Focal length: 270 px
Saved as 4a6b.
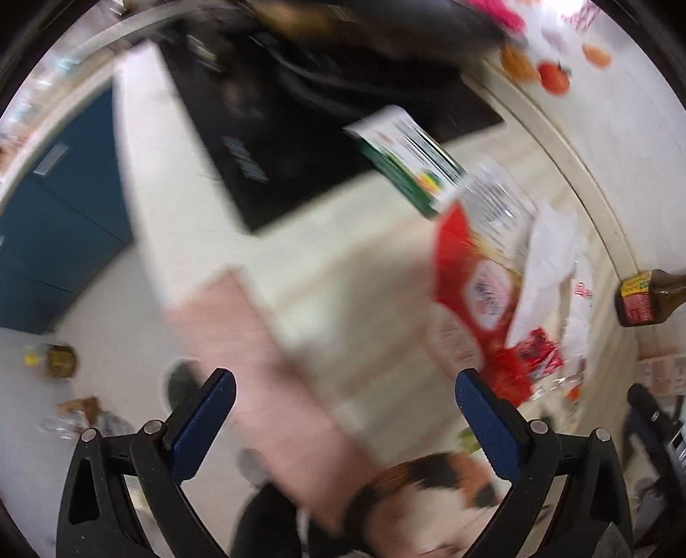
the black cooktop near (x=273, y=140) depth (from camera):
27 cm
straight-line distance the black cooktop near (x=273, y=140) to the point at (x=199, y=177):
9 cm
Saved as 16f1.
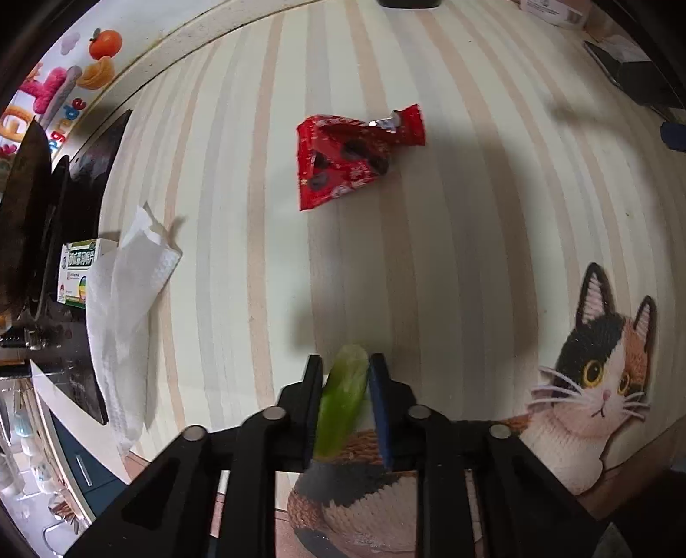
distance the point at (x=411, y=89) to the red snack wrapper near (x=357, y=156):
9 cm
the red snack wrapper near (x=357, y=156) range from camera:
14 cm
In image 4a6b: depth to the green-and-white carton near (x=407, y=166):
26 cm
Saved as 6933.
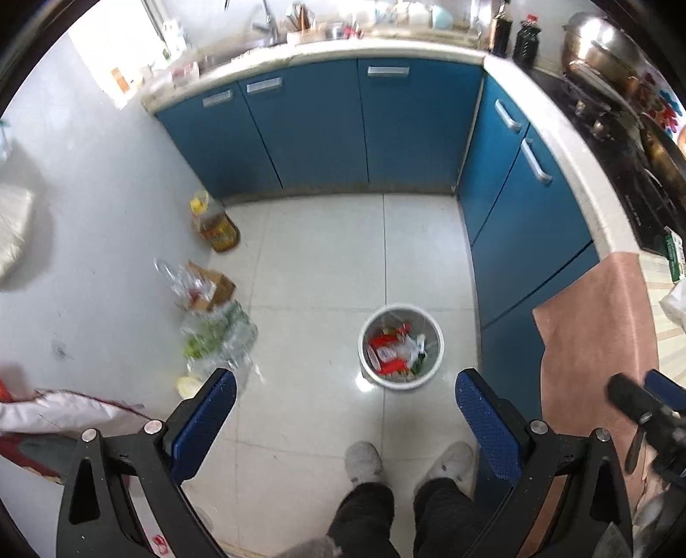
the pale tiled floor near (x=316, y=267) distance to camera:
116 cm
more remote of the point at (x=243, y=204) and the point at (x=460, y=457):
the point at (x=243, y=204)
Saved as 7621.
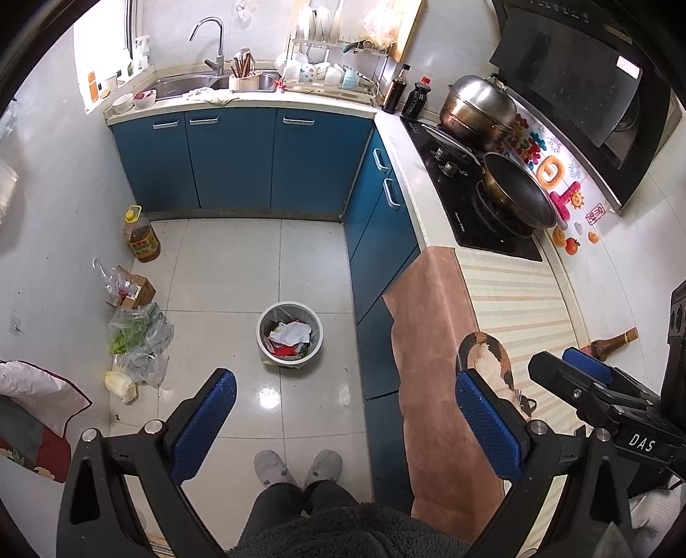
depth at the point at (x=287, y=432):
99 cm
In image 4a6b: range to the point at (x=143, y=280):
96 cm
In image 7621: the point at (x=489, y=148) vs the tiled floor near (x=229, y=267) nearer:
the point at (x=489, y=148)
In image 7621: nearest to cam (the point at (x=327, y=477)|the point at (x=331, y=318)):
the point at (x=327, y=477)
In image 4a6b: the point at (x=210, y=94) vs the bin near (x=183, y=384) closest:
the point at (x=210, y=94)
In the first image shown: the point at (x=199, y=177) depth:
25 cm
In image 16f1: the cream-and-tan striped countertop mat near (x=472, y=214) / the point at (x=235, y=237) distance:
16 cm
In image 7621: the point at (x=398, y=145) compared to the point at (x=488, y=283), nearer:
the point at (x=488, y=283)
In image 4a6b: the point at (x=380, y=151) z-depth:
26 cm
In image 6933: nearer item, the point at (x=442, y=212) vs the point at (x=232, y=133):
the point at (x=232, y=133)
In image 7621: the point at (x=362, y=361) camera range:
110 cm
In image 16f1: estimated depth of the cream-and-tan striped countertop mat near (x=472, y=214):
14 cm
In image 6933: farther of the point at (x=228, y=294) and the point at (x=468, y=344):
the point at (x=228, y=294)
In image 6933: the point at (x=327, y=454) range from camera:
83 cm
